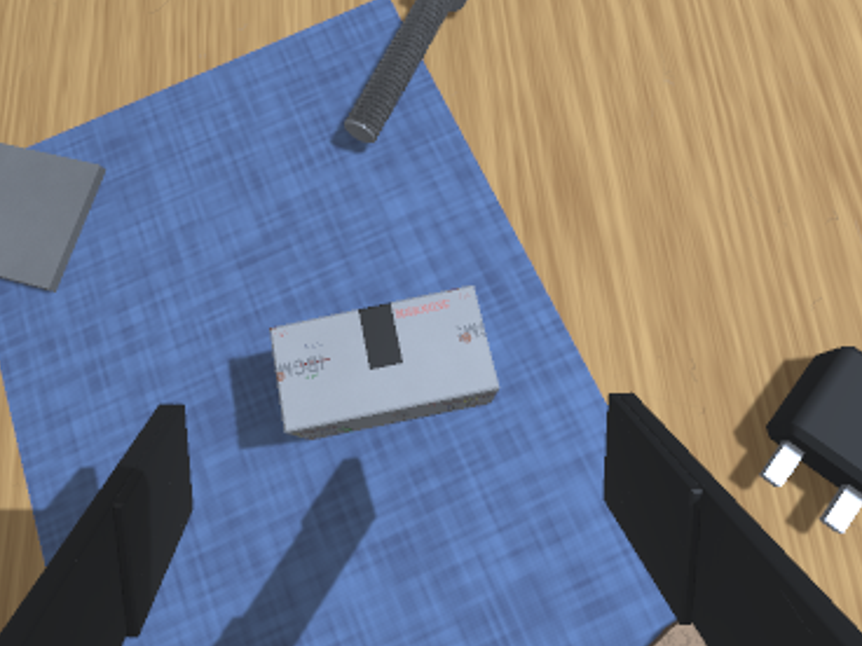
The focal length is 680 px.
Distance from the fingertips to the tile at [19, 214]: 9.3 inches.
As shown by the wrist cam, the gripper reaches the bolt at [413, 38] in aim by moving up.
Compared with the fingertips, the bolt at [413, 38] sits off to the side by 0.6 inches to the right.
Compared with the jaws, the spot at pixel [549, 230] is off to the right.
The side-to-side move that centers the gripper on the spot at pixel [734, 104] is 5.9 inches to the right.
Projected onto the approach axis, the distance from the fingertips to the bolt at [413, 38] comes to 7.0 inches.
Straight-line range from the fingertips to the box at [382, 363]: 3.2 inches.
